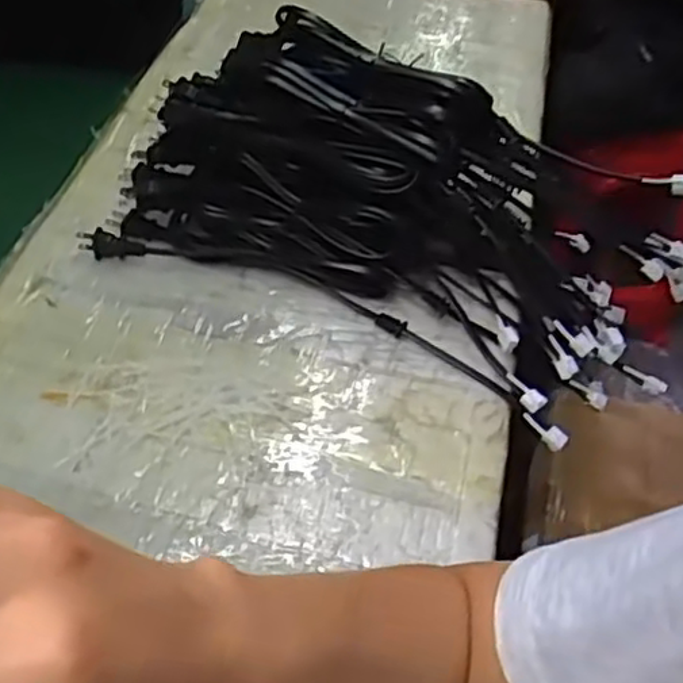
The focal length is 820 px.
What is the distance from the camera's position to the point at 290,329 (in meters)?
0.640

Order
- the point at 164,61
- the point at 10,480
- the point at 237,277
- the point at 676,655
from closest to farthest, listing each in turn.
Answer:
1. the point at 676,655
2. the point at 10,480
3. the point at 237,277
4. the point at 164,61

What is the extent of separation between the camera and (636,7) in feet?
4.386

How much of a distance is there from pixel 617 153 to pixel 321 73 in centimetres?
86.6

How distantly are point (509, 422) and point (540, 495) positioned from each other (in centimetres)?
35.3

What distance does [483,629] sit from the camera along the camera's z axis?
15.74 inches

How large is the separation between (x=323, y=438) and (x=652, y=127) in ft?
3.460

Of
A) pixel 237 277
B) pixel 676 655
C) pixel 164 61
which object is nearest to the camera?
pixel 676 655

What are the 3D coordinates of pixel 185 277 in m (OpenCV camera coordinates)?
(-0.129, -0.053, 0.670)

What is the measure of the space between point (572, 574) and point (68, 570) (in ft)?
0.820

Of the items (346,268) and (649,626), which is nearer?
(649,626)

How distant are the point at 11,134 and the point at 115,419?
0.647 m

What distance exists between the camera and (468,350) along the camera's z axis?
0.641m

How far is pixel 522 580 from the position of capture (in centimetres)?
38.1

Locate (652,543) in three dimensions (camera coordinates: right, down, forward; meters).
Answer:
(0.125, 0.082, 0.349)

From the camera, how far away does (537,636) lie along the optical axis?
1.187ft

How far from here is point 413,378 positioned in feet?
2.032

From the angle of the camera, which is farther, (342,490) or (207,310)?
(207,310)

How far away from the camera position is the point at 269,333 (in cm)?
63.6

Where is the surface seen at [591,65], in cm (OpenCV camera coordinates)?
(38.6, -43.0, 135.1)

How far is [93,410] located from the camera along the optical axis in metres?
0.562

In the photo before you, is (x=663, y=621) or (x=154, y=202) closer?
(x=663, y=621)

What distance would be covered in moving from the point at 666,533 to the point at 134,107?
0.670m
